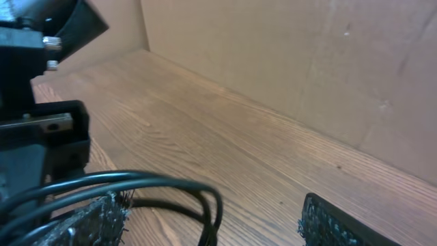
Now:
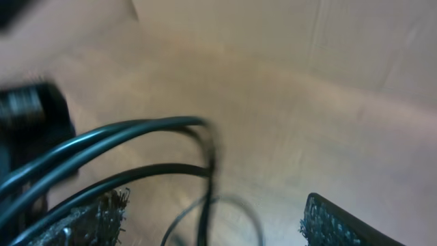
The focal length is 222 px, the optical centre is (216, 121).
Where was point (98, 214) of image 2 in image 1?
on the gripper
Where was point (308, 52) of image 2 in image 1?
[299, 104]
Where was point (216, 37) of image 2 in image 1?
[219, 77]
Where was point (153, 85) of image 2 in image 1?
[154, 113]
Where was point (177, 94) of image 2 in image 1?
[176, 125]
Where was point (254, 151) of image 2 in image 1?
[240, 189]
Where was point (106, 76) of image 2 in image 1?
[112, 98]
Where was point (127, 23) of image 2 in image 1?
[139, 52]
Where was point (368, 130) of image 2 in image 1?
[345, 183]
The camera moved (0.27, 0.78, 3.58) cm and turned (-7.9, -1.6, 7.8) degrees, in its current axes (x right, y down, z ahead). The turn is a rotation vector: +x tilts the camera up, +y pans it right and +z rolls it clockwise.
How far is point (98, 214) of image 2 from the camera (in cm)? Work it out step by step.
Match in image 1: it moves with the camera, so can't triangulate
Depth ≈ 7.3 cm
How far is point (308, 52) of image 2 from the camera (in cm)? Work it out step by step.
Match in image 1: (299, 104)
Lens distortion: small
Corrected for the turn = (299, 104) rotated by (7.9, 1.6, -7.8) degrees = (303, 60)
Parallax in y = 60 - 52 = 8 px, too small to triangulate
Depth ≈ 48.1 cm
